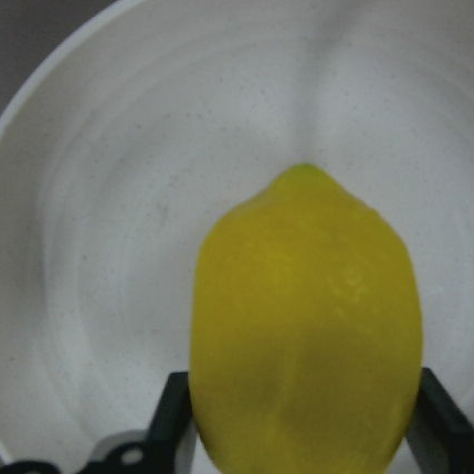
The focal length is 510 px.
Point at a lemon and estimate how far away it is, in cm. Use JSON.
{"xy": [306, 344], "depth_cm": 11.2}
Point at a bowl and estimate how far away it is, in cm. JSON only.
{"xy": [372, 65], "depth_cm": 15.1}
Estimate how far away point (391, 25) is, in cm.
14.2
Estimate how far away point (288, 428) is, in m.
0.116
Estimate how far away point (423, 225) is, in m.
0.167
